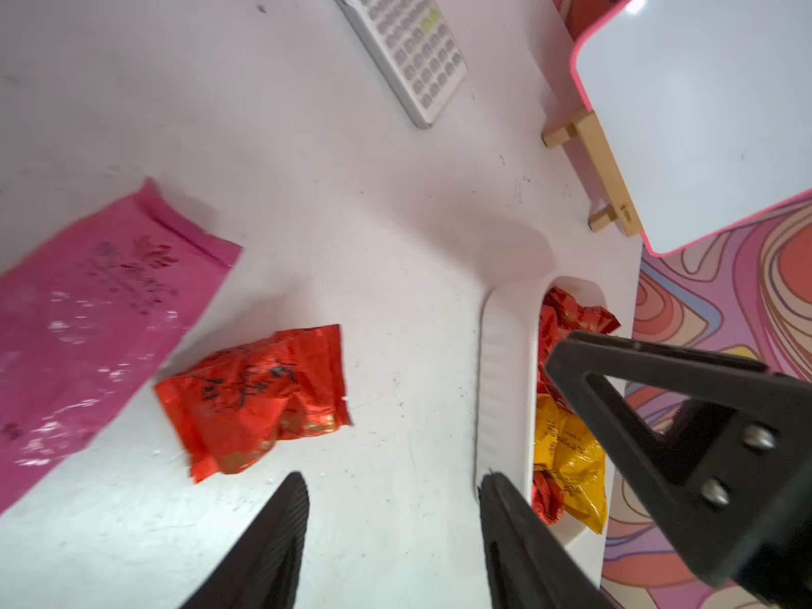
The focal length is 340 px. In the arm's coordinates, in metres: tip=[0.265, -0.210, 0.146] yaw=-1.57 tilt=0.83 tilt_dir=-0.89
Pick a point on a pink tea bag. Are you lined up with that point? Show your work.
Pink tea bag: at (58, 348)
Going straight down, the gripper lands at: (267, 410)
Error right in the picture ≈ -0.075 m
Error up in the picture ≈ 0.034 m
Picture right, in the arm's axes = (cos(yaw), sin(yaw)) = (cos(-1.57), sin(-1.57)) = (0.001, -1.000)
Picture up, in the arm's axes = (-sin(yaw), cos(yaw)) = (1.000, 0.001)
Move = error right × picture right + error up × picture up = -0.075 × (0.001, -1.000) + 0.034 × (1.000, 0.001) = (0.034, 0.075) m
Target = tip + move = (0.265, -0.210) + (0.034, 0.075) = (0.299, -0.135) m
Length of the move = √(0.034² + 0.075²) = 0.082 m
Lined up (within 0.02 m)? 0.082 ≥ 0.02, so no
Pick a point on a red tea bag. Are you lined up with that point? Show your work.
Red tea bag: at (255, 398)
Going straight down, the gripper lands at: (267, 410)
Error right in the picture ≈ -0.005 m
Error up in the picture ≈ 0.006 m
Picture right, in the arm's axes = (cos(yaw), sin(yaw)) = (cos(-1.57), sin(-1.57)) = (0.001, -1.000)
Picture up, in the arm's axes = (-sin(yaw), cos(yaw)) = (1.000, 0.001)
Move = error right × picture right + error up × picture up = -0.005 × (0.001, -1.000) + 0.006 × (1.000, 0.001) = (0.006, 0.005) m
Target = tip + move = (0.265, -0.210) + (0.006, 0.005) = (0.271, -0.205) m
Length of the move = √(0.006² + 0.005²) = 0.008 m
Lined up (within 0.02 m)? 0.008 < 0.02, so yes
